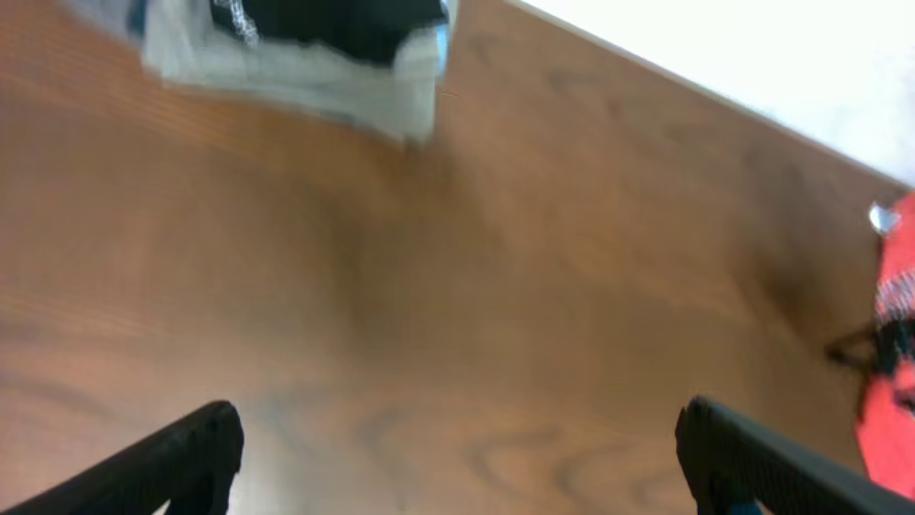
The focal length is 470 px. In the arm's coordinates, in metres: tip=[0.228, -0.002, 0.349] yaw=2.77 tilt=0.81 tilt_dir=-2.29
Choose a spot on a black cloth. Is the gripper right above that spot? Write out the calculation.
Black cloth: pixel (363, 27)
Going straight down, the gripper lands at: (323, 400)
Error right in the image ≈ -0.001 m
Error up in the image ≈ 0.320 m
Image right, in the arm's axes = (cos(yaw), sin(yaw)) = (cos(2.77), sin(2.77)) = (-0.932, 0.363)
Image up, in the arm's axes = (-sin(yaw), cos(yaw)) = (-0.363, -0.932)
Move = error right × image right + error up × image up = -0.001 × (-0.932, 0.363) + 0.320 × (-0.363, -0.932) = (-0.115, -0.299) m
Goal = tip + move = (0.228, -0.002) + (-0.115, -0.299) = (0.113, -0.301) m
Distance to move = √((-0.115)² + (-0.299)²) = 0.320 m
Lined up (within 0.02 m)? 0.320 ≥ 0.02, so no
